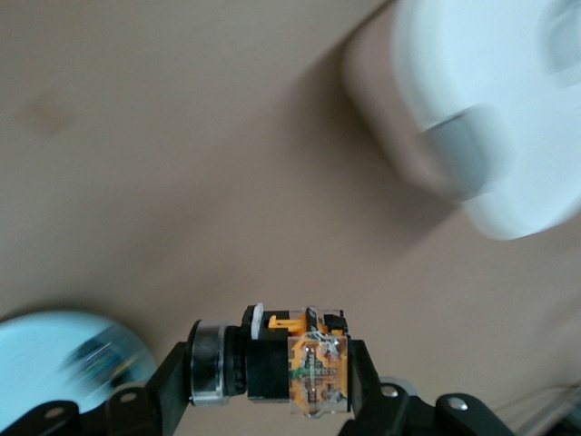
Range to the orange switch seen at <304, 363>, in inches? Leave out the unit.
5.4
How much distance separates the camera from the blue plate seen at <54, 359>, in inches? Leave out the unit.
14.0
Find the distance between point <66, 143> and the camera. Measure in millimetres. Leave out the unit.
312
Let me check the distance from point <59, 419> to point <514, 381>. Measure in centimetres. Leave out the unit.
69.8
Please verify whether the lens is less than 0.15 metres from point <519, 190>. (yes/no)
No.
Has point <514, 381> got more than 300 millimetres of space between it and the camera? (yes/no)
Yes.
